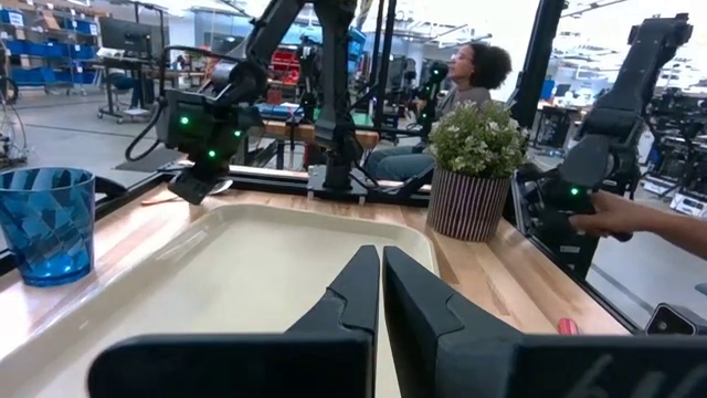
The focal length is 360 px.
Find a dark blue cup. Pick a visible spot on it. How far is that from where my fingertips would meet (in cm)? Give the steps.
Where the fingertips would meet: at (389, 264), depth: about 11.0 cm
Dark blue cup: at (48, 202), depth: about 35.4 cm
Forward = object depth - fingertip depth = 35.4 - 11.0 = 24.4 cm
Right of the fingertips: about -31.9 cm
Down from the fingertips: about -1.8 cm
Total distance = sqrt(forward^2 + right^2 + down^2) = sqrt(24.4^2 + (-31.9)^2 + (-1.8)^2) = 40.2 cm
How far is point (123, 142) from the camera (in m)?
3.665
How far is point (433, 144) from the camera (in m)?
0.617
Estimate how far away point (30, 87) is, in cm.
422.0
